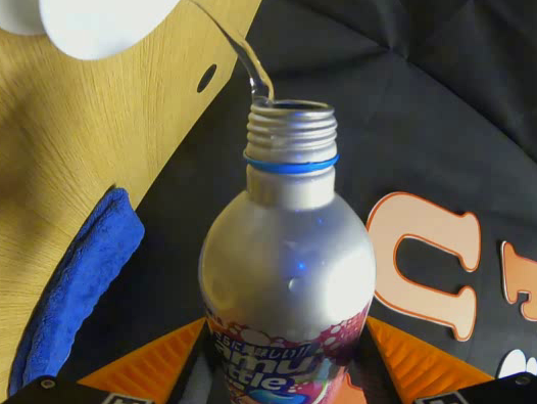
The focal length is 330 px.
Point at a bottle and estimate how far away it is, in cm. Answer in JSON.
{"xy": [285, 269], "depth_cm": 8.6}
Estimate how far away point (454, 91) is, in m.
0.67
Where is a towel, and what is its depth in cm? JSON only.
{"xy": [103, 243], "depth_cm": 27.7}
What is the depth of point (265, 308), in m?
0.09
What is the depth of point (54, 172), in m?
0.17
